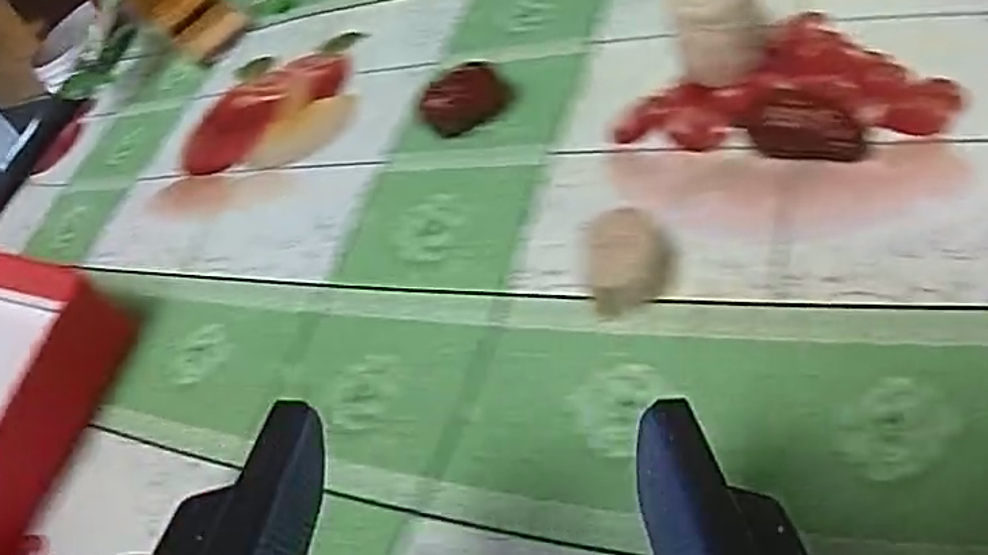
Do you know how wide the beige chunk located at (623, 247) is? Answer: 0.8 inches
